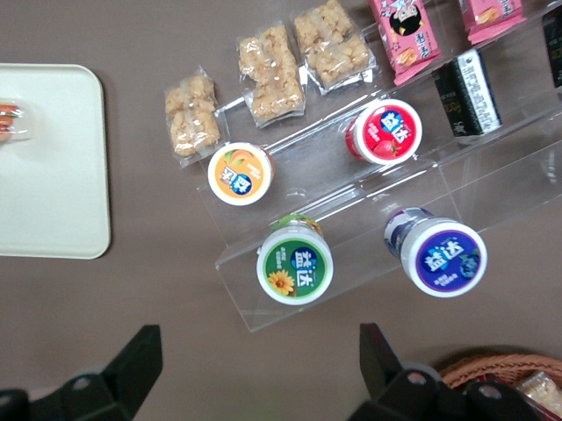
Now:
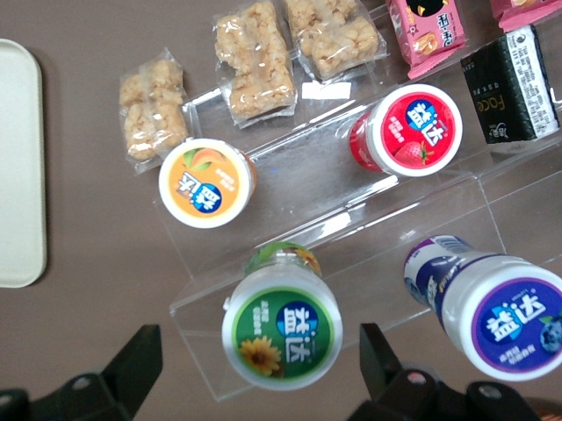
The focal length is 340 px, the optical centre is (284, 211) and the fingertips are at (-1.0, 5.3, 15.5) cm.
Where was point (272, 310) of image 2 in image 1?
[288, 253]
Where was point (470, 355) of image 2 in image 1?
[415, 280]
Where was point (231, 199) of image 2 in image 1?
[258, 184]
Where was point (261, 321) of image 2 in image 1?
[281, 260]
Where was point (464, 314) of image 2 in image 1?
[411, 254]
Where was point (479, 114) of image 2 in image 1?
[447, 114]
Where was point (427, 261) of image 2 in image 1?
[397, 225]
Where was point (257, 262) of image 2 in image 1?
[278, 227]
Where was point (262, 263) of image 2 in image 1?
[281, 227]
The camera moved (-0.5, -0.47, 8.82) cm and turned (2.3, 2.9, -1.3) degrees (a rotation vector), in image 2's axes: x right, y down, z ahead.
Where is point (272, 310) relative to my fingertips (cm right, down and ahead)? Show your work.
Same point in image 1: (288, 253)
Lens distortion: small
With the camera's turn undone = (288, 253) rotated by (-2.3, -2.9, 1.3) degrees = (270, 267)
Disparity in y = 267 - 310 = -43 px
Pixels from centre = 267 - 211 = 56 px
Depth = (focal length * move down - pixels from centre * move ahead) / disparity = (340 * (-0.47) - 56 * 8.82) / (-43) = (-159.8 - 493.92) / (-43) = -653.72 / (-43) = 15.2 cm
Right of the camera = (x - centre x) * depth / focal length = (272 - 284) * 15.2 / 340 = -0.5 cm
Down from the camera = (y - centre y) * depth / focal length = (310 - 211) * 15.2 / 340 = 4.4 cm
From the fingertips = (right, down, depth) - fingertips = (-0.5, 4.4, 15.2) - (-1.0, 5.3, 15.5) = (0.5, -0.9, -0.3) cm
Between the fingers? yes
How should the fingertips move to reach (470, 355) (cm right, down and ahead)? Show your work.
Same point in image 1: (415, 280)
Lens distortion: small
With the camera's turn undone = (415, 280) rotated by (-2.3, -2.9, 1.3) degrees = (395, 296)
Disparity in x = 395 - 470 = -75 px
Pixels from centre = 395 - 284 = 111 px
Depth = (focal length * move right - pixels from centre * move ahead) / disparity = (340 * (-0.5) - 111 * 8.82) / (-75) = (-170 - 979.02) / (-75) = -1149.02 / (-75) = 15.3 cm
Right of the camera: about 8.5 cm
Down from the camera: about 6.6 cm
From the fingertips = (right, down, depth) - fingertips = (8.5, 6.6, 15.3) - (-1.0, 5.3, 15.5) = (9.5, 1.3, -0.2) cm
Between the fingers? no
